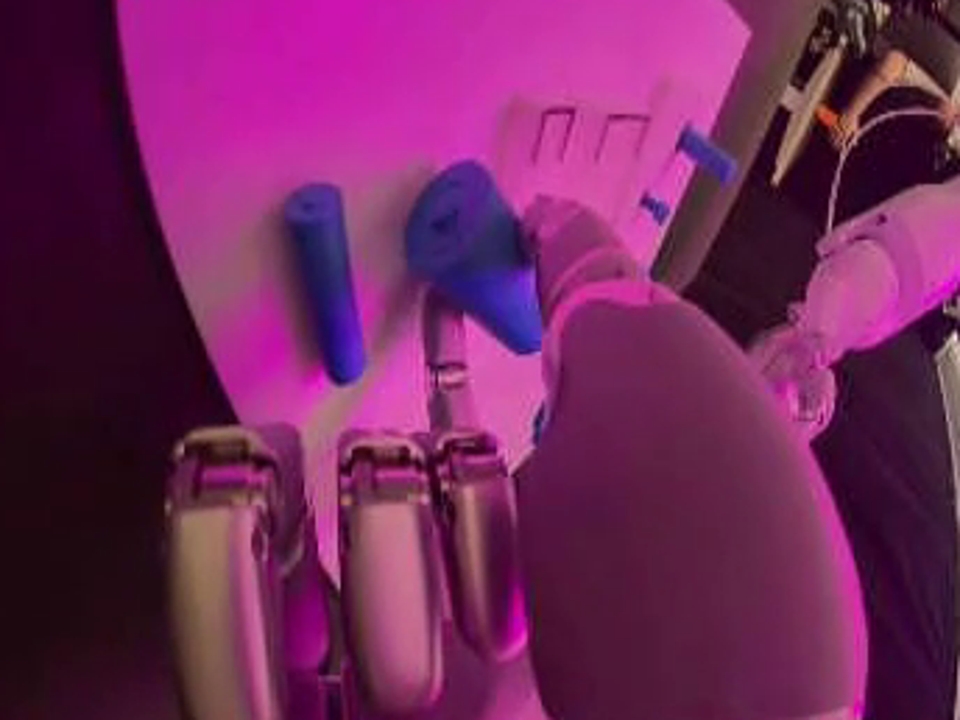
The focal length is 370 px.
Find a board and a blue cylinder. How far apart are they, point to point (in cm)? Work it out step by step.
Board: at (350, 4), depth ~ 6.2 cm
Blue cylinder: at (322, 277), depth ~ 8.4 cm
Difference in the image plane ~ 5.0 cm
Depth difference = 8.4 - 6.2 = 2.2 cm
Distance = sqrt(difference in the image plane**2 + depth difference**2) = sqrt(5.0**2 + 2.2**2) = 5.5 cm
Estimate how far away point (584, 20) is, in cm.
11.7
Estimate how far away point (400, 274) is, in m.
0.126
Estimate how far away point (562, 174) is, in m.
0.143
